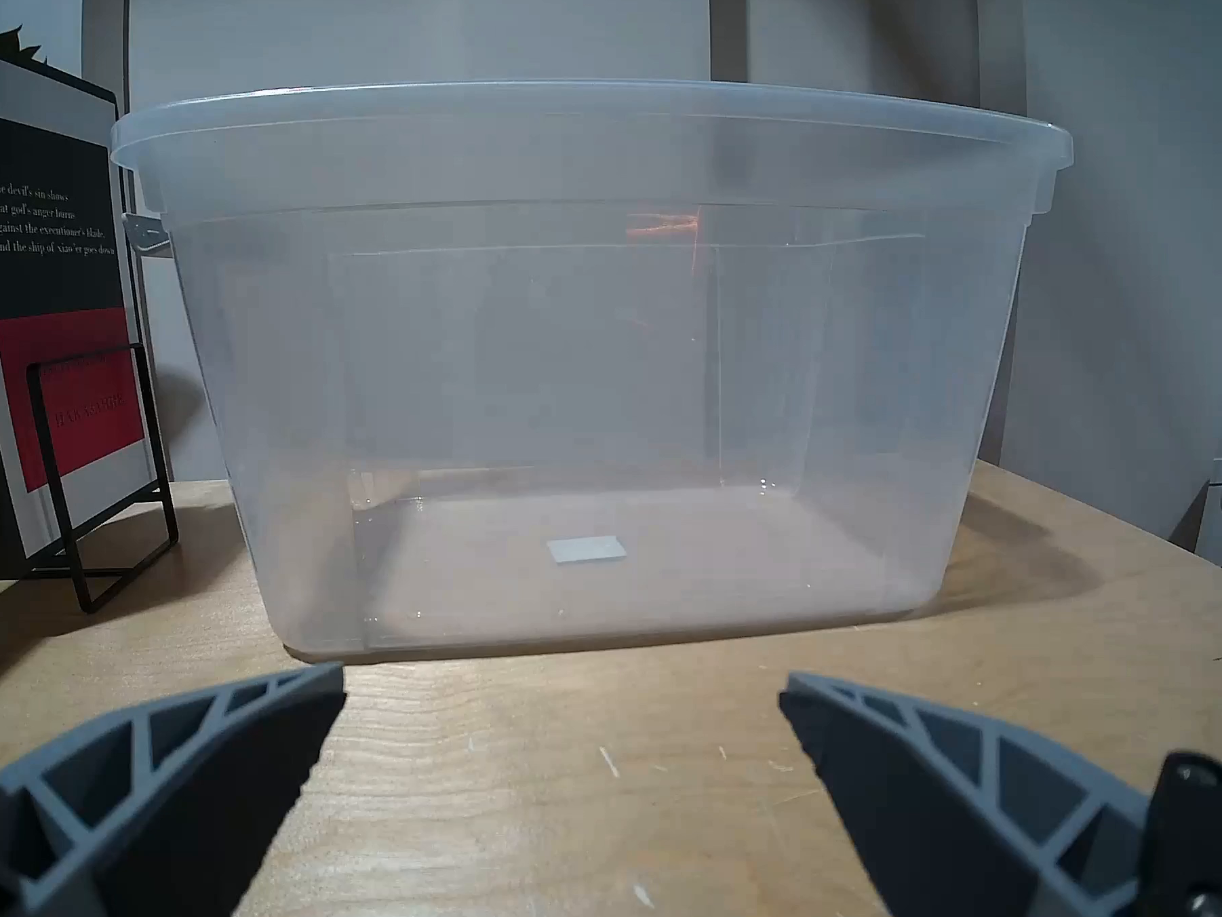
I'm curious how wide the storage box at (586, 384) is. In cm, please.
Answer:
22 centimetres
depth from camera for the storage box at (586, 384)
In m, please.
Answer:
0.25 metres
